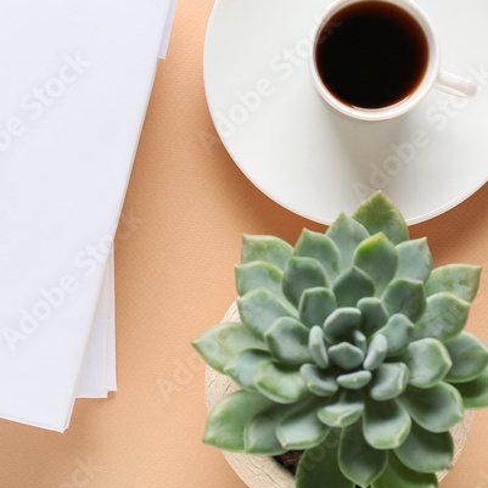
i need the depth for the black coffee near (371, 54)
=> 472 mm
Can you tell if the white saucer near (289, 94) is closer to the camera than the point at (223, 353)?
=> No
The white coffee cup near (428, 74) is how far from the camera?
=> 452 mm
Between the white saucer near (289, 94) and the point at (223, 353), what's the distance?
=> 137 mm
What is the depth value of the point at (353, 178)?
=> 486 mm
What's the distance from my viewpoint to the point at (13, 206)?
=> 472 mm
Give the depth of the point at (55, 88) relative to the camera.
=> 470 mm
